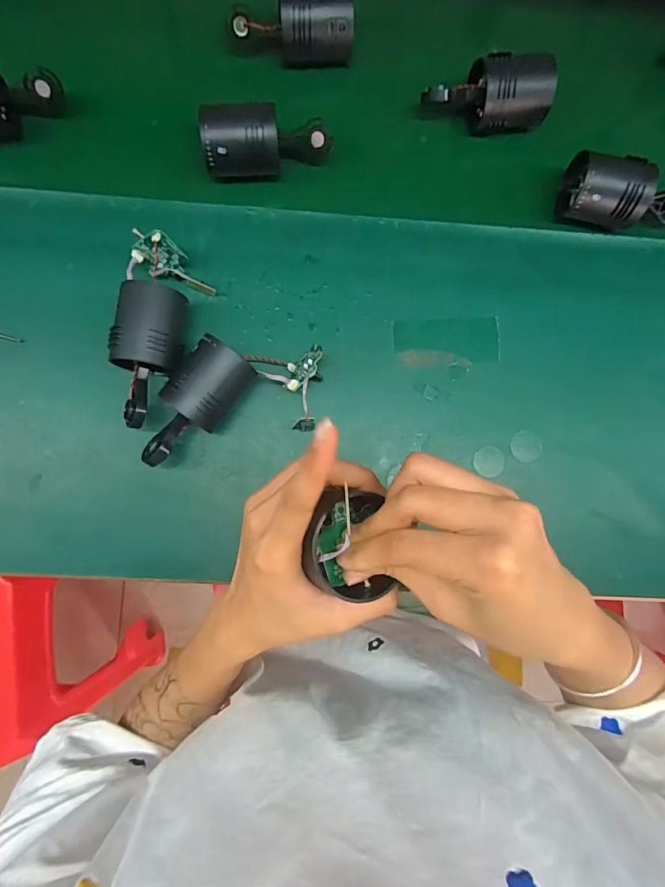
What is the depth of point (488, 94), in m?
0.41
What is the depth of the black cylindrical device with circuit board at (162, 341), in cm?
38.7
